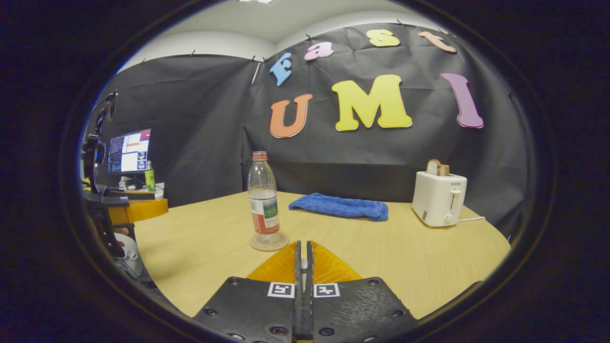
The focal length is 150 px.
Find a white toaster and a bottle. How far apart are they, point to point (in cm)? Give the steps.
White toaster: at (432, 191), depth ≈ 31.2 cm
Bottle: at (261, 180), depth ≈ 27.7 cm
Offset in the image plane ≈ 43.6 cm
Depth offset = 31.2 - 27.7 = 3.5 cm
Total distance = √(offset in the image plane² + depth offset²) = √(43.6² + 3.5²) = 43.7 cm
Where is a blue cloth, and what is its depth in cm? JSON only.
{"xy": [316, 203], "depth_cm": 56.7}
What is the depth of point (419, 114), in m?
0.451
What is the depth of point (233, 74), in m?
0.998
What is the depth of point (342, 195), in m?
0.702
